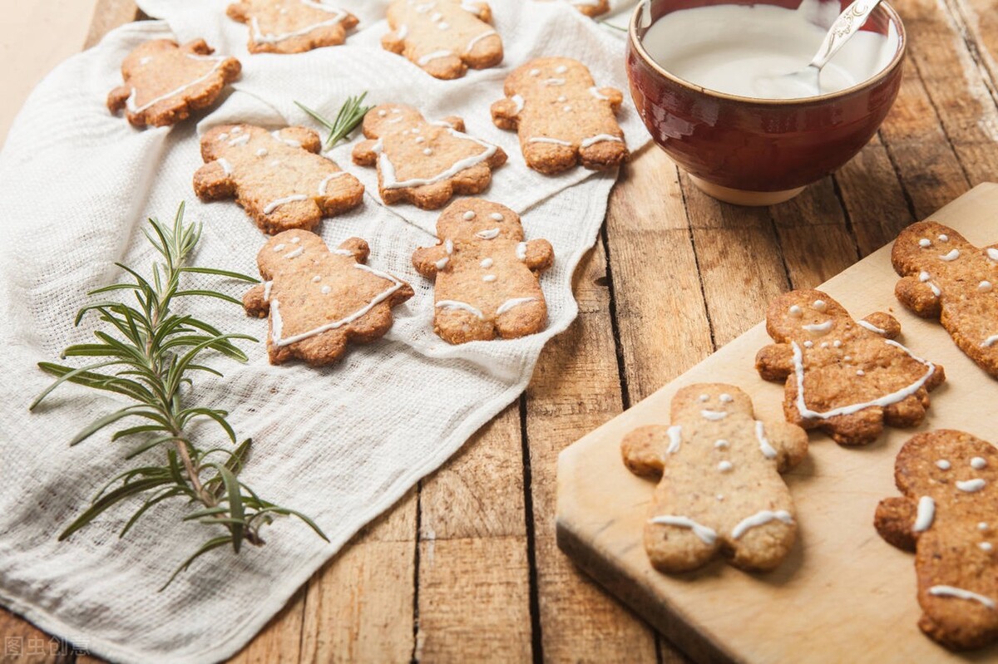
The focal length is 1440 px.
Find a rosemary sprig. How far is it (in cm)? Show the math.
Location: (159, 398)
Edge pixels: (144, 230), (204, 553)
Size in the image = sqrt((204 - 144)^2 + (553 - 230)^2) = 329 px
True size: about 13.5 cm
Distance from the camera = focal length * true size / size in the image = 1440 * 13.5 / 329 = 59.1 cm
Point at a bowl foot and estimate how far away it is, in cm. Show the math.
Location: (743, 194)
Edge pixels: (693, 183), (802, 190)
Size in the image = sqrt((802 - 693)^2 + (190 - 183)^2) = 109 px
True size: about 5.3 cm
Distance from the camera = focal length * true size / size in the image = 1440 * 5.3 / 109 = 70.0 cm
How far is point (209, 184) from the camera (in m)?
0.699
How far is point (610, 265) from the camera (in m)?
0.675
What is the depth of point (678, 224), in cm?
69.4
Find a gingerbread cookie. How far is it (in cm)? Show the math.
Location: (717, 482)
Edge pixels: (703, 384), (734, 565)
Size in the image = sqrt((734 - 703)^2 + (565 - 384)^2) = 184 px
True size: about 7.0 cm
Distance from the camera = focal length * true size / size in the image = 1440 * 7.0 / 184 = 54.8 cm
